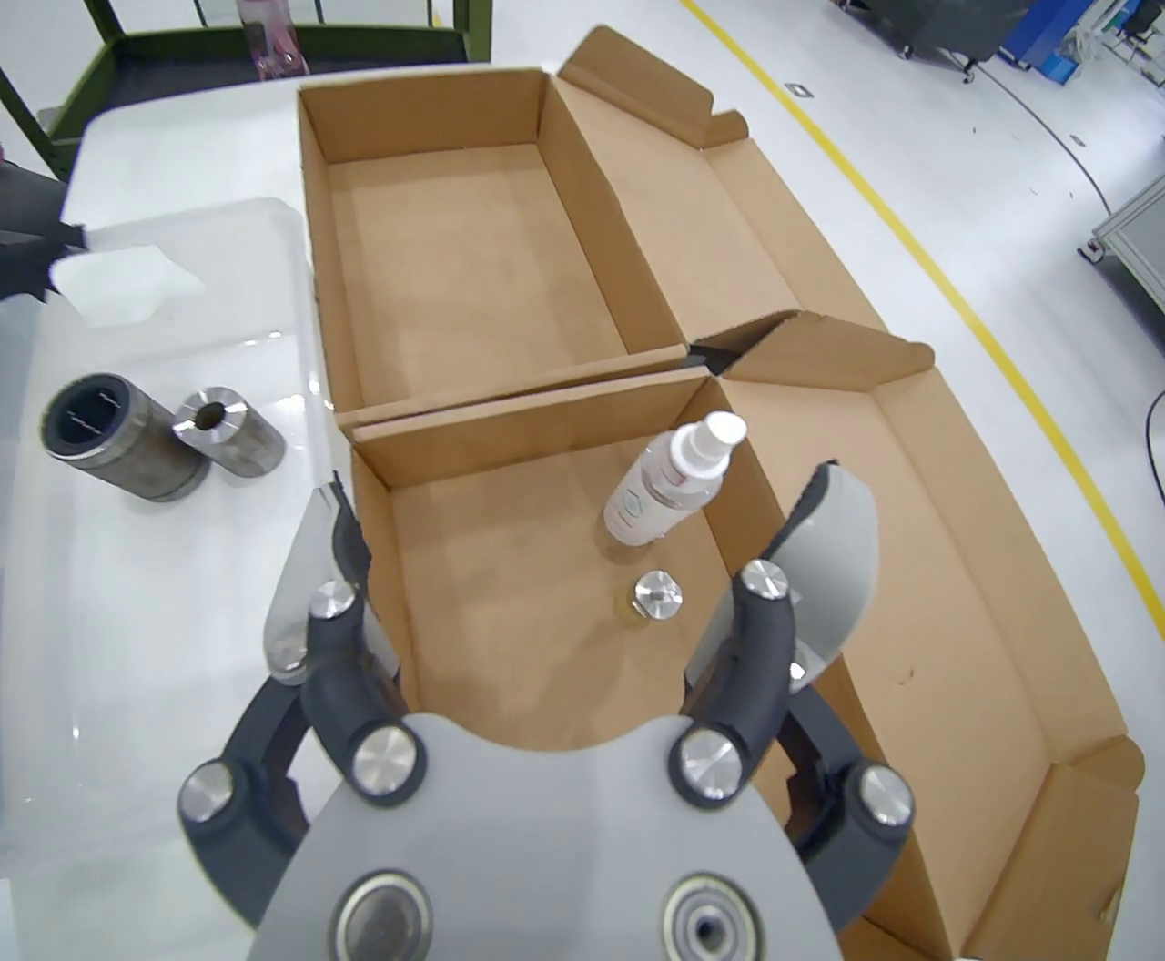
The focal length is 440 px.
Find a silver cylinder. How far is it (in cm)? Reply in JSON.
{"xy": [227, 429], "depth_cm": 23.9}
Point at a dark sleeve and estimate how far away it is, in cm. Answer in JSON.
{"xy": [115, 436], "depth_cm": 21.0}
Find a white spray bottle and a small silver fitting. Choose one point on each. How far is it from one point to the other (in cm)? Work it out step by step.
White spray bottle: pixel (669, 492), depth ≈ 20.1 cm
Small silver fitting: pixel (657, 593), depth ≈ 23.2 cm
Offset in the image plane ≈ 5.6 cm
Depth offset = 23.2 − 20.1 = 3.1 cm
Straight-line distance = √(offset in the image plane² + depth offset²) = √(5.6² + 3.1²) = 6.4 cm
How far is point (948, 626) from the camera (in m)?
0.27
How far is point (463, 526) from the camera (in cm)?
28.1
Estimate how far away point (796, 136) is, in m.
1.69
